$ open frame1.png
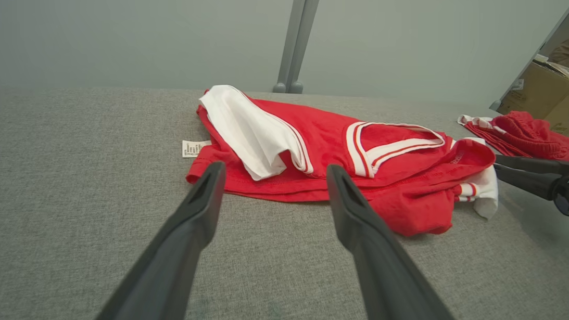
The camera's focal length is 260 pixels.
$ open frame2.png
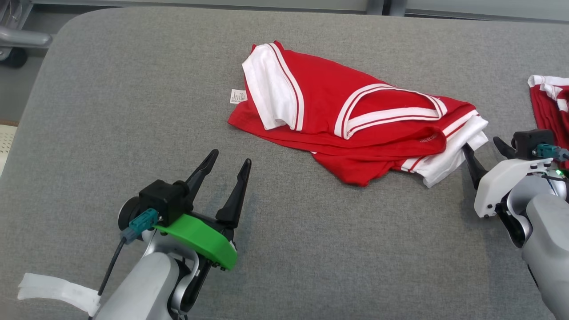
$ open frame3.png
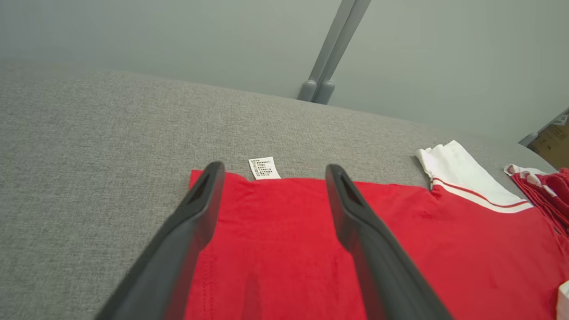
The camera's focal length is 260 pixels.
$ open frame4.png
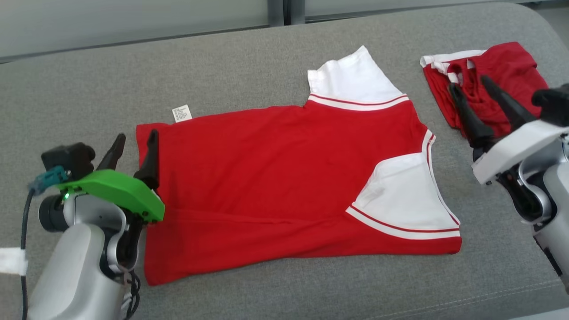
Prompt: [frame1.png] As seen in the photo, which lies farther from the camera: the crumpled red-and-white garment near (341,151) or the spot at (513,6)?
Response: spot at (513,6)

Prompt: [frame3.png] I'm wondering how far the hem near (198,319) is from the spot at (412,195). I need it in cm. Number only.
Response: 23

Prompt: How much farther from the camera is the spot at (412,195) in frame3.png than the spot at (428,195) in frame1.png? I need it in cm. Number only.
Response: 4

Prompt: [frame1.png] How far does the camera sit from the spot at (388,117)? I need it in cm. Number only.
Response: 38

